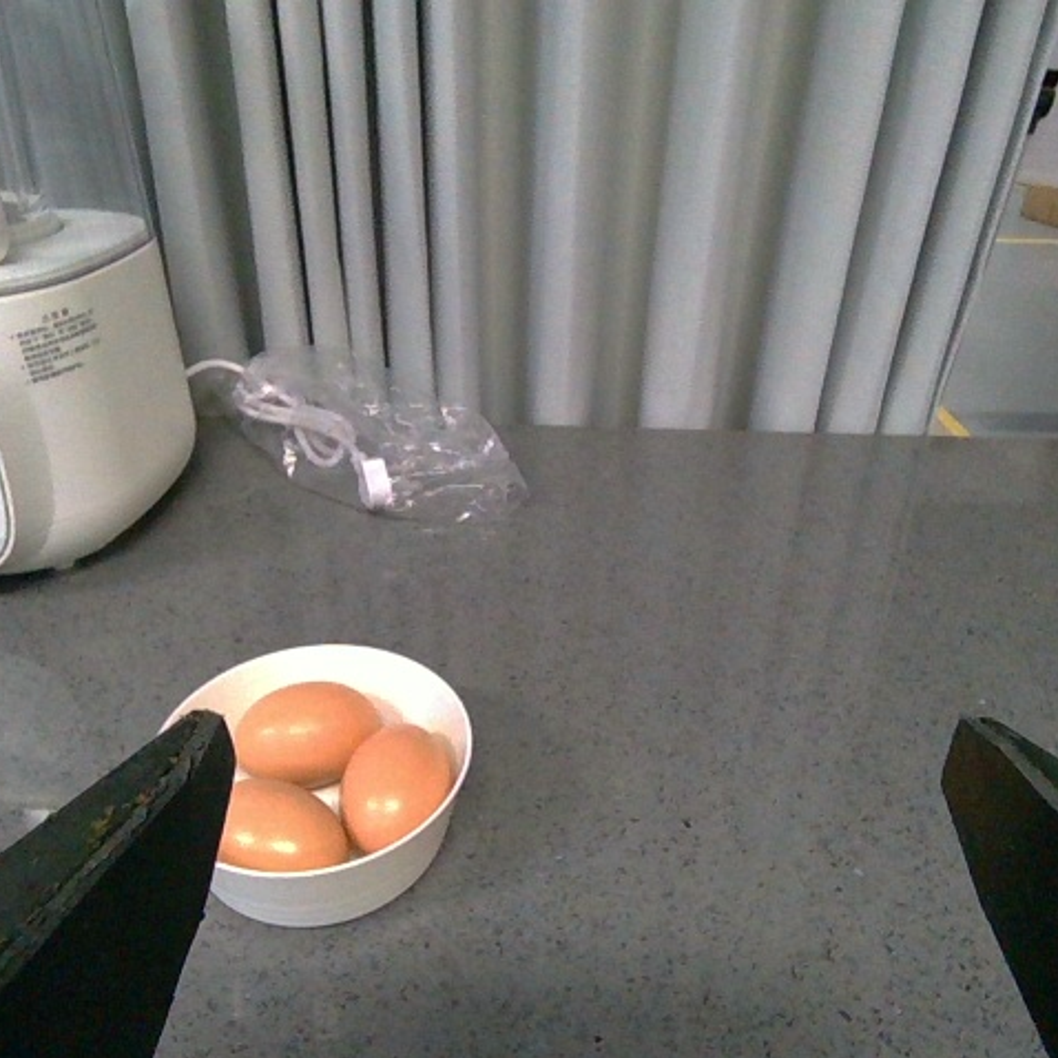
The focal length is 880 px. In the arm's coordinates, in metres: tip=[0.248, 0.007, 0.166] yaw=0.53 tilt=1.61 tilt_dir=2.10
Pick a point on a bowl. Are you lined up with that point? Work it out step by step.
Bowl: at (335, 893)
Spot straight below the gripper: below the picture
Offset right in the picture ~ -0.069 m
Offset up in the picture ~ 0.128 m
Picture right, in the arm's axes = (cos(yaw), sin(yaw)) = (cos(0.53), sin(0.53)) = (0.863, 0.506)
Picture up, in the arm's axes = (-sin(yaw), cos(yaw)) = (-0.506, 0.863)
Move = offset right * picture right + offset up * picture up = -0.069 * (0.863, 0.506) + 0.128 * (-0.506, 0.863) = (-0.124, 0.076) m
Goal = tip + move = (0.248, 0.007) + (-0.124, 0.076) = (0.124, 0.083) m
Length of the move = sqrt((-0.124)**2 + 0.076**2) = 0.145 m
Lined up (within 0.02 m)? 0.145 >= 0.02, so no
